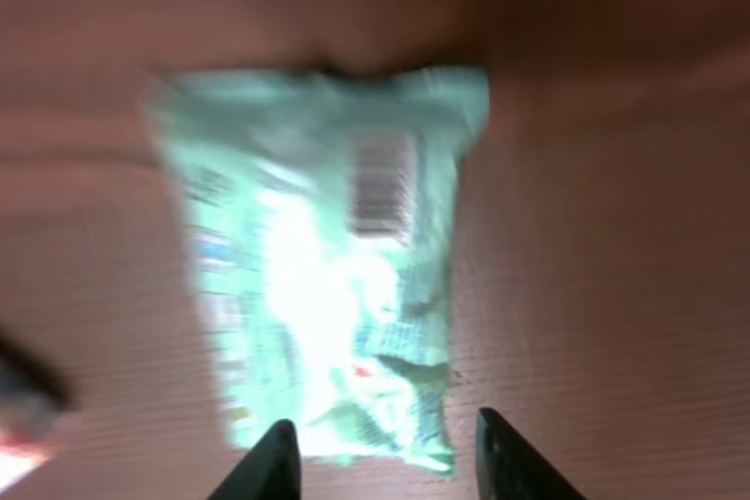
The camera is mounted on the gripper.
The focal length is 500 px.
With respect to the gripper, is the teal packet located on the left or on the right? Tell me briefly. -> That's left.
How far off is the teal packet from whoever took this picture? Tell me briefly. -> That's 6 inches.
